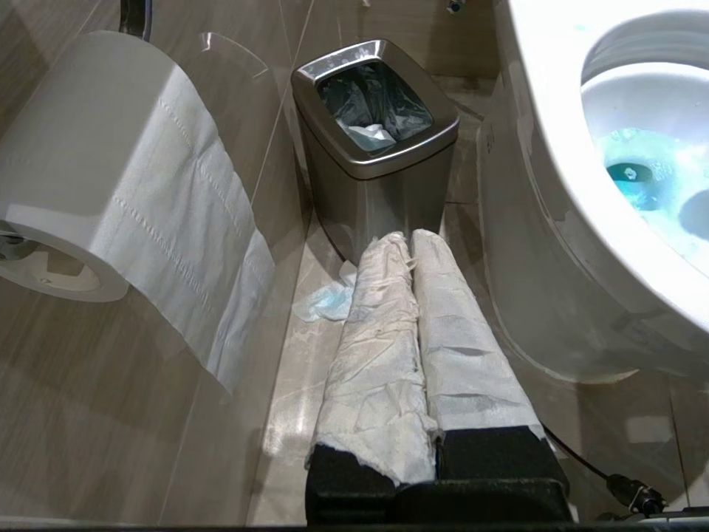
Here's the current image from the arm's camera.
Operator: How far back from the lens is the toilet roll near <110, 170>, in cm?
Robot: 19.2cm.
Operator: Please identify which of the spot at <141, 217> and the spot at <314, 253> is nearest the camera.
Robot: The spot at <141, 217>.
Operator: Tell me: the spot at <517, 250> or the spot at <55, 507>, which is nearer the camera?
Robot: The spot at <55, 507>.
Operator: Please report the distance between the lens and the spot at <274, 466>. Measure in cm.
Robot: 69.8cm.
Operator: Identify the one closer to the camera: the spot at <104, 348> or the spot at <223, 138>.
Robot: The spot at <104, 348>.
